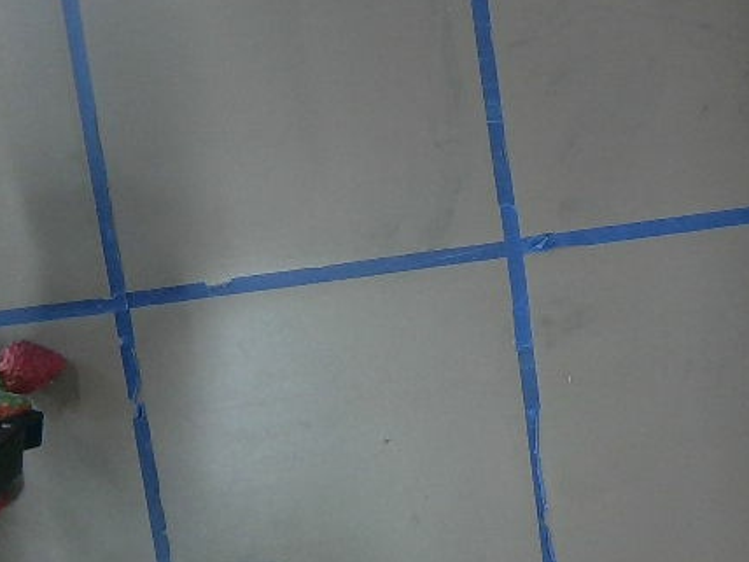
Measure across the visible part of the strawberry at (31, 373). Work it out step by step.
Actual size ≈ 2.9 cm
Edges: (31, 344), (31, 391)
Size in the image = 391 − 344 = 47 px
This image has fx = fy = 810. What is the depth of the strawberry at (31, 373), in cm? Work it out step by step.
Depth = focal length × actual size ÷ size in the image = 810 × 2.9 ÷ 47 = 50.0 cm
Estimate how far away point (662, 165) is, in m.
0.49
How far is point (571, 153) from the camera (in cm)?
48.6
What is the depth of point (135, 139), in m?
0.49
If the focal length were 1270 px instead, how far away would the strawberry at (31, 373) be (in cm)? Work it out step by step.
Depth = focal length × actual size ÷ size in the image = 1270 × 2.9 ÷ 47 = 78.4 cm
